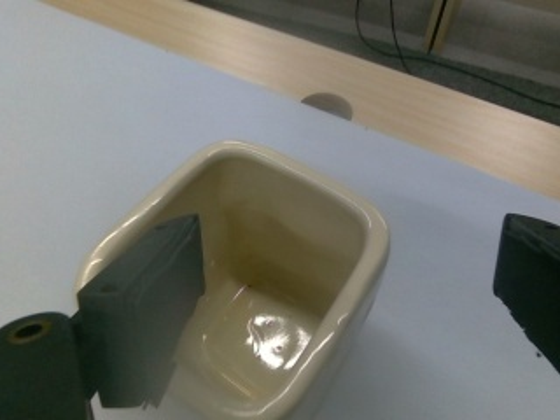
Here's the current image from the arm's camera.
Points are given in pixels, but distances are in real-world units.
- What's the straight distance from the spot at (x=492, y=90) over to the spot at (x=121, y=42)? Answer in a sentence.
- The Euclidean distance from the spot at (x=492, y=90) to the spot at (x=121, y=42) measures 126.5 cm.
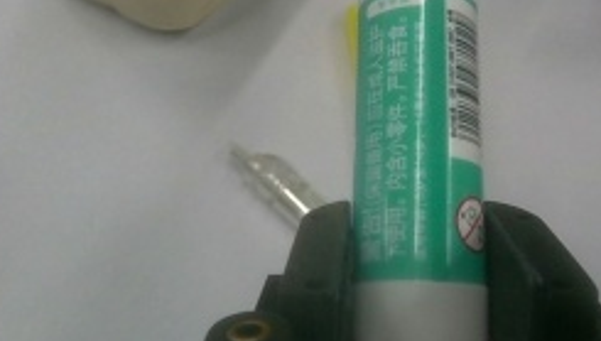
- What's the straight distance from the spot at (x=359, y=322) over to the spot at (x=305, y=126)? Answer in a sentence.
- The Euclidean distance from the spot at (x=359, y=322) to the spot at (x=305, y=126) measures 13.9 cm.
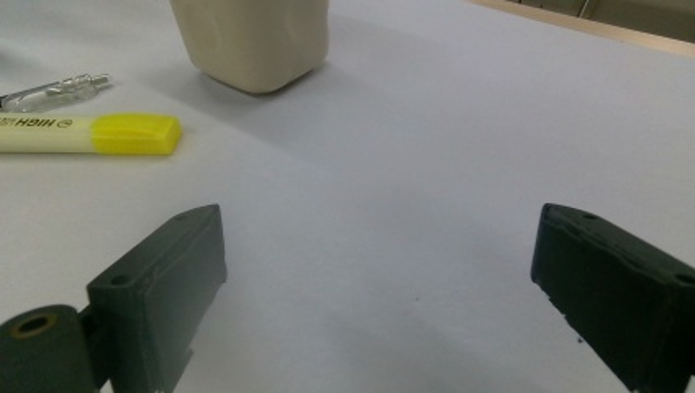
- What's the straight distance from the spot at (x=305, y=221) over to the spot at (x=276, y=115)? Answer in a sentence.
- The Euclidean distance from the spot at (x=305, y=221) to the spot at (x=276, y=115) measures 8.8 cm.
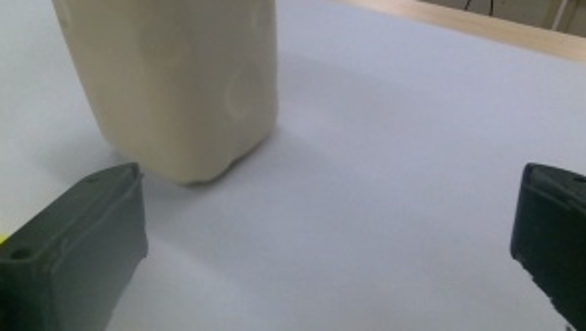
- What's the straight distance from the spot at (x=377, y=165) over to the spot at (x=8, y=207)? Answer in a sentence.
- The Euclidean distance from the spot at (x=377, y=165) to the spot at (x=8, y=207) measures 18.8 cm.
